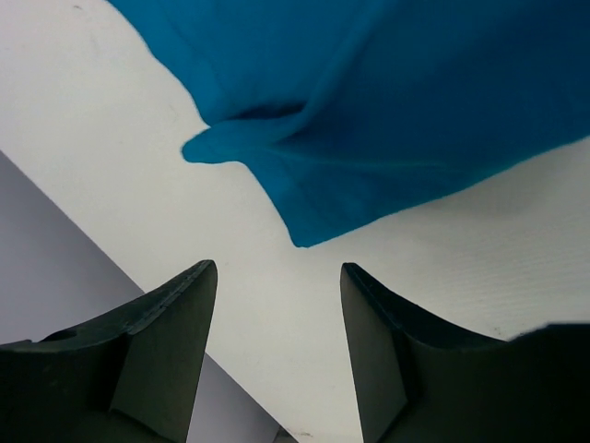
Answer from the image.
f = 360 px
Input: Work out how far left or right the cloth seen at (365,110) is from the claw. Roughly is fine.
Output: right 3 centimeters
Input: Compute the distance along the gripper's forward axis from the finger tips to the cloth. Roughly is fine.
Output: 3 centimeters
